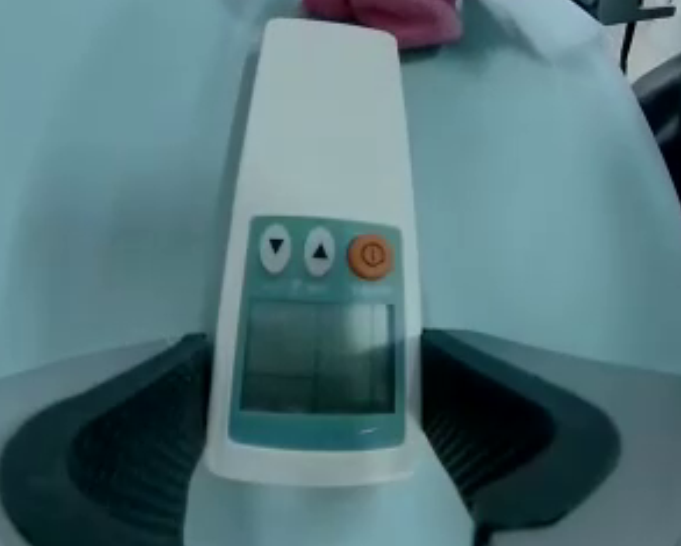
What's the depth to pixel <438, 70>?
a) 5.7 inches
b) 9.9 inches
c) 17.4 inches
a
From where this photo was taken, how far away is the white remote control at pixel <319, 256>?
a) 0.7 inches
b) 4.1 inches
c) 1.3 inches
d) 2.3 inches
b
Find the real distance, not the image one, between the white remote control at pixel <319, 256> and pixel <163, 54>.
a) 4.4 inches
b) 9.4 inches
c) 1.0 inches
d) 2.1 inches
a
depth of pixel <17, 224>
a) 3.9 inches
b) 16.9 inches
c) 8.1 inches
d) 35.3 inches
a
Could you estimate how far pixel <68, 8> is from the camera?
a) 4.5 inches
b) 2.0 inches
c) 3.0 inches
a
From the camera, how far is pixel <210, 447>?
a) 4.4 inches
b) 1.1 inches
c) 2.2 inches
d) 0.6 inches
a
What's the spatial distance between pixel <68, 8> and pixel <438, 70>?
a) 7.7 inches
b) 4.9 inches
a
